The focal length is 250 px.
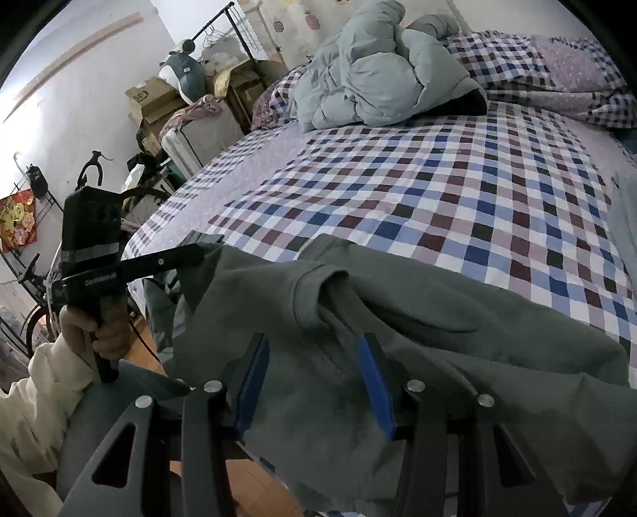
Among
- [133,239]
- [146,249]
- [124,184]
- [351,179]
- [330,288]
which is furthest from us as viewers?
[124,184]

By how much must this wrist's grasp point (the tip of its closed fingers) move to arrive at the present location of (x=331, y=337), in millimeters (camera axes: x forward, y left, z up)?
(18, -9, -1)

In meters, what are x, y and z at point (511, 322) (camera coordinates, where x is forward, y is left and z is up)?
(0.118, -0.128, -0.030)

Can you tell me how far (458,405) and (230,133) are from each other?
5.233 feet

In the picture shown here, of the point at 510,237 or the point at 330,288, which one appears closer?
the point at 330,288

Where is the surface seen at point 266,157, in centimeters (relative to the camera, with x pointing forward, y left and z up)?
(64.4, 13.9, 34.6)

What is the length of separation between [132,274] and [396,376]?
0.649ft

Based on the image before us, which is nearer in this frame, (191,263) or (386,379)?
(386,379)

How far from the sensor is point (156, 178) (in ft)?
4.525

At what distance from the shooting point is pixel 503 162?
0.271m

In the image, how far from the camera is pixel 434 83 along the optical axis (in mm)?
337

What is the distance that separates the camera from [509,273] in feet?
0.561

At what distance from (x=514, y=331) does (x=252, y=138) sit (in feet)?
3.427

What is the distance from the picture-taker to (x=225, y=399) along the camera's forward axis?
0.072 metres

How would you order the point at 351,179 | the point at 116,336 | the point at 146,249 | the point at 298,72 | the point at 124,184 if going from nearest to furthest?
1. the point at 116,336
2. the point at 351,179
3. the point at 146,249
4. the point at 298,72
5. the point at 124,184

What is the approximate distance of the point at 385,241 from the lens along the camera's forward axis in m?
0.240

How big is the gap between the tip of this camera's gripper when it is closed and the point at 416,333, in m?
0.075

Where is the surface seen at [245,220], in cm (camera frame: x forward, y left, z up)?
(38.1, 11.3, 9.0)

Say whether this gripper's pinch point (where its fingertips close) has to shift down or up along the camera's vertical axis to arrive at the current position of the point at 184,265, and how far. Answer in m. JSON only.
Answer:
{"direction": "up", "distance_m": 0.047}

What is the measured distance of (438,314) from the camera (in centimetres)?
15.1

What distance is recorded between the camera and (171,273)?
0.387 meters

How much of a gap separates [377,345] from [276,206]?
1.034 ft

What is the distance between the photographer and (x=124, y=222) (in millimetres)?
1142

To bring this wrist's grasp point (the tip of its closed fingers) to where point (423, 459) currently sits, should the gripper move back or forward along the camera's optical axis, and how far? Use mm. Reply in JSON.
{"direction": "back", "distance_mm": 85}

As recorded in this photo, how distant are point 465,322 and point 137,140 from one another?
7.073ft

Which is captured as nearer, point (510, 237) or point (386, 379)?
point (386, 379)

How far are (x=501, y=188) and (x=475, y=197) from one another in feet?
0.179
